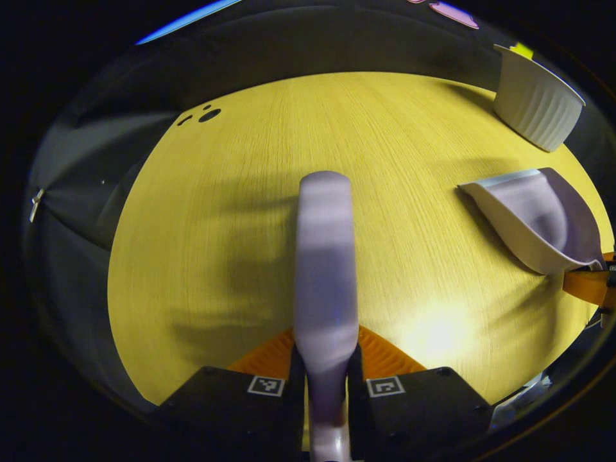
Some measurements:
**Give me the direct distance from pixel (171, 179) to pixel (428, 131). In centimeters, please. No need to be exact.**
39 cm

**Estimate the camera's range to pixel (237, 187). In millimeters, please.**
226 mm

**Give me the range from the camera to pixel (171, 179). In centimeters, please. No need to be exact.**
27 cm

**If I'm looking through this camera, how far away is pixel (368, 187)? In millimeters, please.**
193 mm

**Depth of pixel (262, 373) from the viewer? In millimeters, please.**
77 mm

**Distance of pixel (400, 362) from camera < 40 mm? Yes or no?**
no

